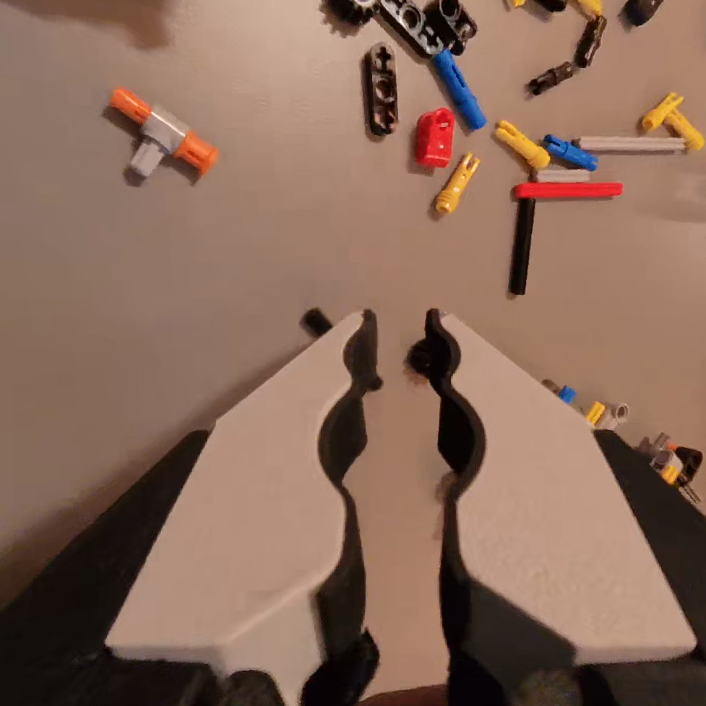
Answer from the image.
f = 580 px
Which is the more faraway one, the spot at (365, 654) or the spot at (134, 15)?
the spot at (365, 654)

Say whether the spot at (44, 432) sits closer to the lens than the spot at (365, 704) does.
yes

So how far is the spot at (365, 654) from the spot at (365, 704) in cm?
1.9 centimetres

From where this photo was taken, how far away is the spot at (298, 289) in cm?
16.3 centimetres

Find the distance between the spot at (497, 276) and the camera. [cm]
19.1 centimetres

